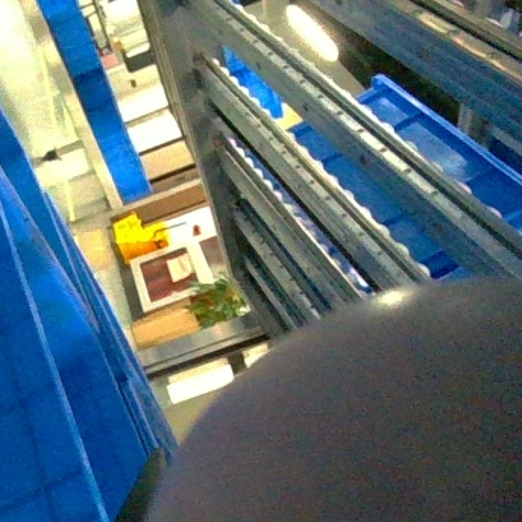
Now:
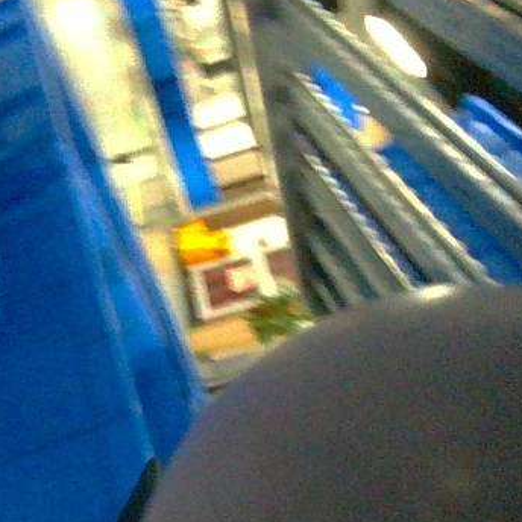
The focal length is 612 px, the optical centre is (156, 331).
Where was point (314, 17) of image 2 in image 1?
[220, 2]
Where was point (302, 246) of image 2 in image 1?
[229, 228]
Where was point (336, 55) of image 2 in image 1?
[241, 38]
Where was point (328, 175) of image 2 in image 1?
[244, 155]
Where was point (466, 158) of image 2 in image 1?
[365, 130]
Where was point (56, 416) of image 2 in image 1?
out of view
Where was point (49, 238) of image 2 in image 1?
out of view
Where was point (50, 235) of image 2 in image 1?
out of view
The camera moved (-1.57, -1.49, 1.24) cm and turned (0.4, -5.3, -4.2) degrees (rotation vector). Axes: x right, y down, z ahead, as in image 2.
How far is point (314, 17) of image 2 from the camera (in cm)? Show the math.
In image 1: (220, 2)
Lens distortion: too large to triangulate
Estimated depth ≈ 77.5 cm
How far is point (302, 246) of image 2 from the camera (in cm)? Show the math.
In image 1: (229, 228)
Lens distortion: small
With the camera's turn undone = (229, 228) rotated by (-0.4, 5.3, 4.2) degrees = (294, 239)
Parallax in x = 294 - 302 = -8 px, too small to triangulate
Estimated depth ≈ 109.3 cm
